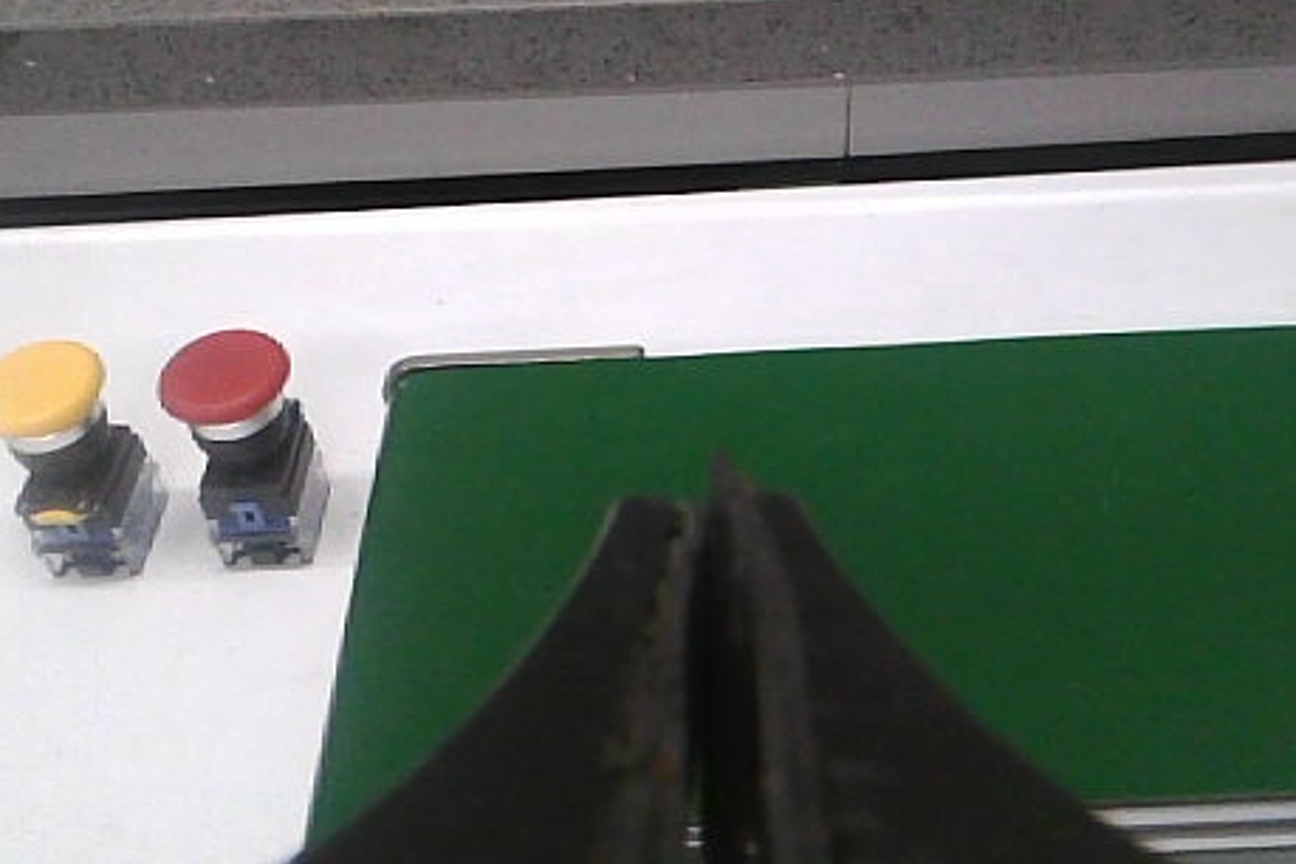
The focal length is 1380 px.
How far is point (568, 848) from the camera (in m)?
0.07
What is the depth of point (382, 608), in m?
0.36
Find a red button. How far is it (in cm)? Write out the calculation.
Position in the image: (224, 374)
Endpoints: (162, 378), (286, 378)
Size in pixels = 286 - 162 = 124 px
Physical size ≈ 3.7 cm
Depth = focal length · physical size / size in pixels = 1380 · 3.7 / 124 = 41.2 cm
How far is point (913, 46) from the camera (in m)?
0.55
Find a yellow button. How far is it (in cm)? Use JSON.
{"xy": [35, 393], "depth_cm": 41.4}
